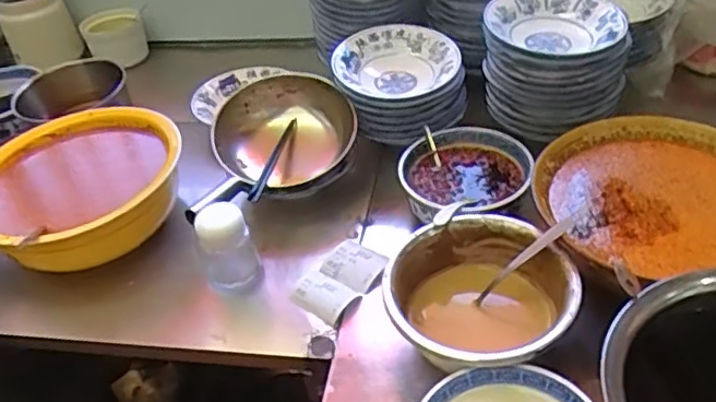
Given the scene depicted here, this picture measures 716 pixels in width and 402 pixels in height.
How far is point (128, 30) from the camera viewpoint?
55.49 inches

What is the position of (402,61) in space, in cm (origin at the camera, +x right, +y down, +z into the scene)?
(7.1, -22.4, 108.8)

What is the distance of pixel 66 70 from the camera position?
1.193 metres

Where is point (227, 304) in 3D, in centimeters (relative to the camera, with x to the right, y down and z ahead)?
(-17.0, 13.4, 88.0)

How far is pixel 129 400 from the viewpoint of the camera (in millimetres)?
1116

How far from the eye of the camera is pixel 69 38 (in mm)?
1390

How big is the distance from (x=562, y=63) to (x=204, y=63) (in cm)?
76.8

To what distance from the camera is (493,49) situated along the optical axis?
0.981m

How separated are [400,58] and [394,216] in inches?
10.70

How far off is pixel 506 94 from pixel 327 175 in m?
0.297

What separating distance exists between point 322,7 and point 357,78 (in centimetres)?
17.6

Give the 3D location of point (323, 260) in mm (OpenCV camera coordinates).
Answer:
(-46, 80, 912)

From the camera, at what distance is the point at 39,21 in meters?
1.314

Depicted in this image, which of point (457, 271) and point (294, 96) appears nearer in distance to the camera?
point (457, 271)

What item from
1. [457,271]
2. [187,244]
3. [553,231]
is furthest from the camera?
[187,244]

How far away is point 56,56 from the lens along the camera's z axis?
1.423 meters

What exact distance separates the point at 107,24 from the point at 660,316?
1.188m

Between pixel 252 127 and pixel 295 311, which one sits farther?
pixel 252 127

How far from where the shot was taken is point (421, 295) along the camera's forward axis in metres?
0.835

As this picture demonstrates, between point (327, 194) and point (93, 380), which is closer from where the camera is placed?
point (327, 194)

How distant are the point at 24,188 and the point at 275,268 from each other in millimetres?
437

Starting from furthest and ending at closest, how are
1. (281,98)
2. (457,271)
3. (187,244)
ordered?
(281,98) > (187,244) > (457,271)

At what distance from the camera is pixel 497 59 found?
3.264ft
